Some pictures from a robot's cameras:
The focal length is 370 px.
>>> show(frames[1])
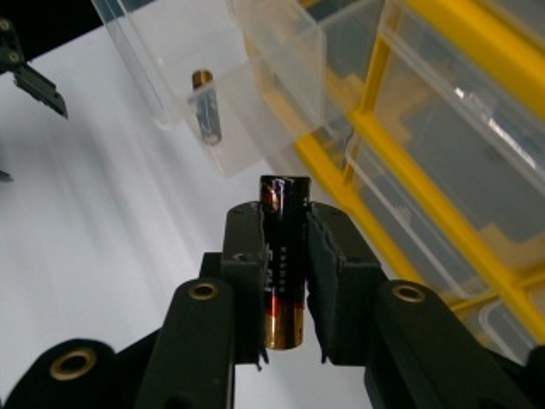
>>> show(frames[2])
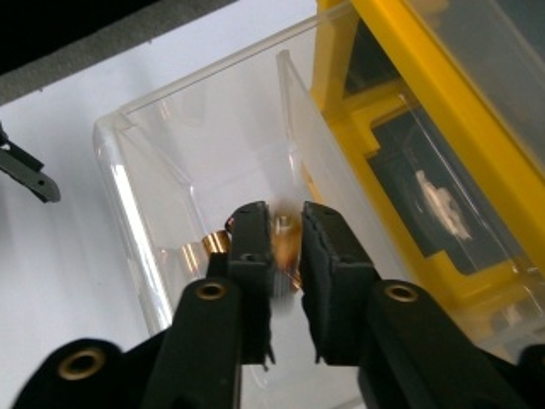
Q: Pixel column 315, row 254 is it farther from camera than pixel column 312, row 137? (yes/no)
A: no
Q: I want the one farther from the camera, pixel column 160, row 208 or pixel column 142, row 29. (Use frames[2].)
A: pixel column 142, row 29
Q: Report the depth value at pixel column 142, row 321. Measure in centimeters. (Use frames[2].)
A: 30.1 cm
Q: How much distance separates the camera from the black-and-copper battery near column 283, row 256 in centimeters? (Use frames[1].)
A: 9.8 cm
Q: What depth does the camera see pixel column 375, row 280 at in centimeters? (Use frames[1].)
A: 7.3 cm
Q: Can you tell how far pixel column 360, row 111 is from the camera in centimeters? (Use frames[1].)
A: 22.7 cm
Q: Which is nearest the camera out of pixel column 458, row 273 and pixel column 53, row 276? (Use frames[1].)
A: pixel column 458, row 273
